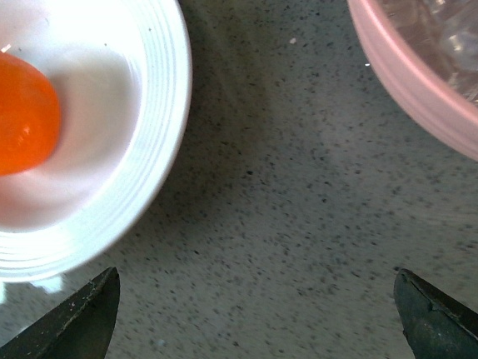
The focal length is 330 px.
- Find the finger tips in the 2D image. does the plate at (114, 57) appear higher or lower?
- Higher
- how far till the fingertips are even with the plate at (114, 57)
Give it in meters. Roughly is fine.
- 0.16 m
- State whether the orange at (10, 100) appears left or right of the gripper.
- Left
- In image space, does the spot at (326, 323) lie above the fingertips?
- No
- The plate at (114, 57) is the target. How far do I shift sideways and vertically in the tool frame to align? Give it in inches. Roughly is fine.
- 3 in to the left, then 2 in up
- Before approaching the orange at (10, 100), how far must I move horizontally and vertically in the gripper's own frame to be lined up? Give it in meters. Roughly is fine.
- 0.13 m to the left, then 0.03 m up
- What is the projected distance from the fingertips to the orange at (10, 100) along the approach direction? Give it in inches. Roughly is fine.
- 4 in
